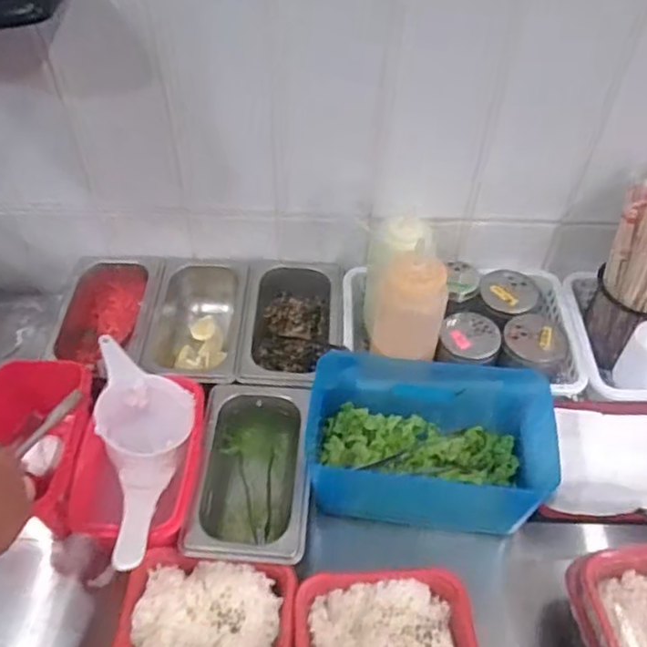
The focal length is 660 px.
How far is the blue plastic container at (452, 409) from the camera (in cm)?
63.0
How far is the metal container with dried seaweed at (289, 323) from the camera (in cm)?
74.4
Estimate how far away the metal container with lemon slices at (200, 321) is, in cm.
74.6
